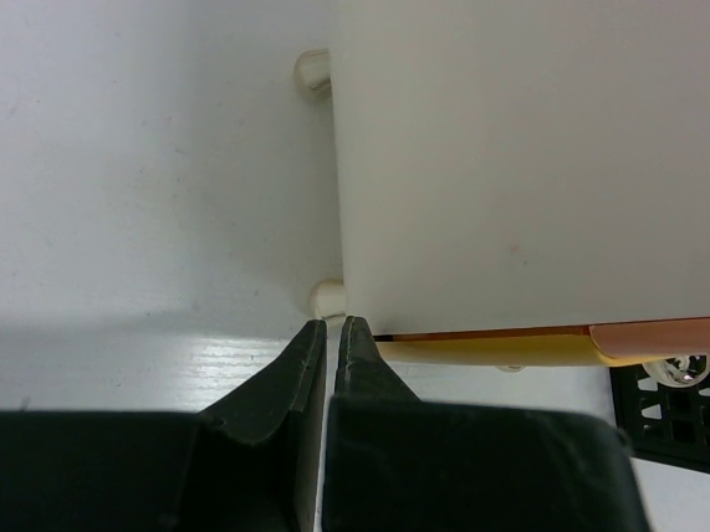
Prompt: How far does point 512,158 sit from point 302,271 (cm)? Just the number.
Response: 15.4

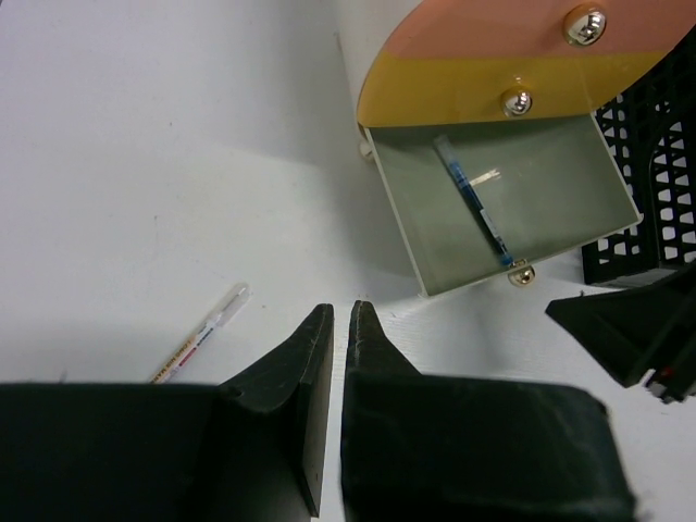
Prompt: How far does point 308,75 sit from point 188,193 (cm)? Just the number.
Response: 17.3

